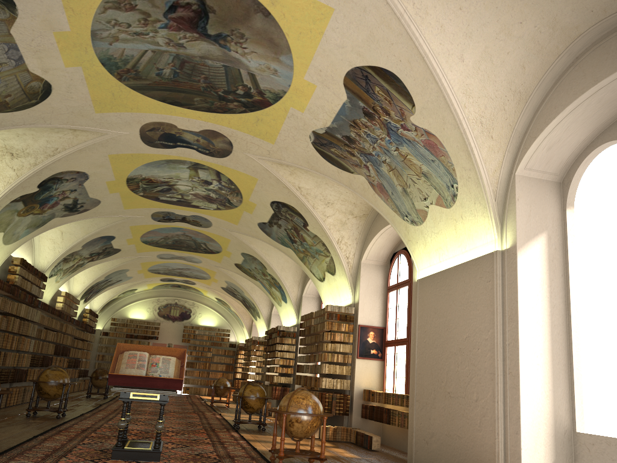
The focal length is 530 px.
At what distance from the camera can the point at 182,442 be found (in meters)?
12.0

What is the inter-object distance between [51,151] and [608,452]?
13.7m

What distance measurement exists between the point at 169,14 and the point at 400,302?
9783mm

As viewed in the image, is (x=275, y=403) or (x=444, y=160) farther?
(x=275, y=403)

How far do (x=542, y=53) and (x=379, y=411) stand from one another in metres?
9.66

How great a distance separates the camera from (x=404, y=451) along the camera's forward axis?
45.4 ft

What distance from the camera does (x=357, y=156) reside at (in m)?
11.8

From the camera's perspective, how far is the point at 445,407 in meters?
10.1

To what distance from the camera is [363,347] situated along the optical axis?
15.9 meters

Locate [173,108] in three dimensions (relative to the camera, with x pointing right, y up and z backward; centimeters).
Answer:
(-316, 313, -1254)

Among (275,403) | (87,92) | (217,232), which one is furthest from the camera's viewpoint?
(275,403)

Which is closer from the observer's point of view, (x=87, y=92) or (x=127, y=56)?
(x=127, y=56)

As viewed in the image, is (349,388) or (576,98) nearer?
(576,98)

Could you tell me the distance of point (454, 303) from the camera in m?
10.3

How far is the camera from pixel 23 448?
9484 millimetres

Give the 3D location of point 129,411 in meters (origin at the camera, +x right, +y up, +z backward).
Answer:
(-3.48, -3.28, -10.36)

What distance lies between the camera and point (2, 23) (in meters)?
8.78

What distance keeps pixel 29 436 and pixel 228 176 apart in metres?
8.62

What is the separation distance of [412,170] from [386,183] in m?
1.14

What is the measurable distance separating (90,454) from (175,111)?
7600 mm

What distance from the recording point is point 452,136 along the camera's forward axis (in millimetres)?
9190

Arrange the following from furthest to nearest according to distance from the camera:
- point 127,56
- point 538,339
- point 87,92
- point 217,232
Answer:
point 217,232
point 87,92
point 127,56
point 538,339

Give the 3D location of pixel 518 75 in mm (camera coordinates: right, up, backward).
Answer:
(3290, 2617, -8371)
